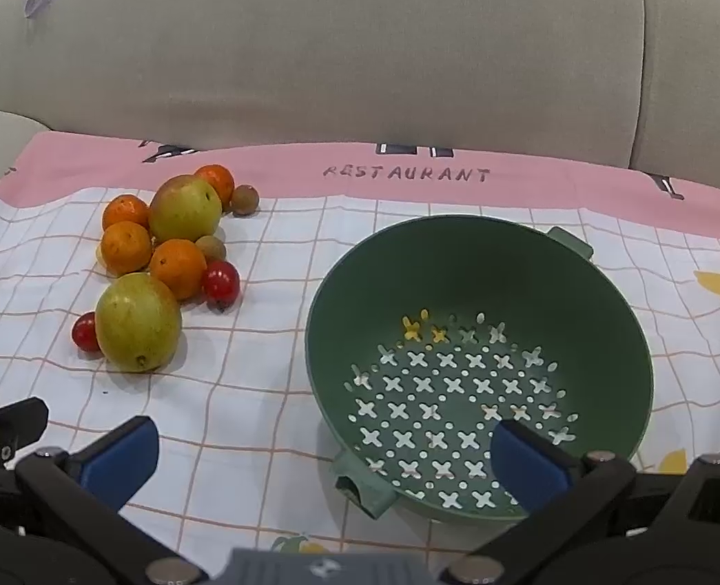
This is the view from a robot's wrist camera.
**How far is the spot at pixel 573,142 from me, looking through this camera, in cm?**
The camera is 54.9 centimeters from the spot at pixel 573,142.

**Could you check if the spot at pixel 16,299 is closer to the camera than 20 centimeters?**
No.

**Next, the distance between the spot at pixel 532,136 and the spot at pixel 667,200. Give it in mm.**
They're about 170 millimeters apart.

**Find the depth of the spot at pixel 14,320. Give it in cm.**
I'd estimate 38.4 centimeters.

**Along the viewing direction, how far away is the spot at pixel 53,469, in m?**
Depth: 0.075 meters.

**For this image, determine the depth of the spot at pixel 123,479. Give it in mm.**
Roughly 102 millimeters from the viewpoint.

